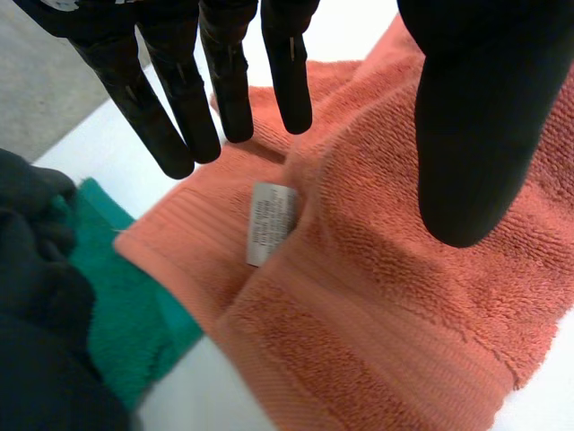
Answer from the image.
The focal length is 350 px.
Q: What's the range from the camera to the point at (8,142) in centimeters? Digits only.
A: 47.3
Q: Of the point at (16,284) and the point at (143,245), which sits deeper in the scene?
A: point at (143,245)
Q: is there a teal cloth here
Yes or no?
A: Yes.
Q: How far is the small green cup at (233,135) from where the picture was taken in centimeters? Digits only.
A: Not in this picture.
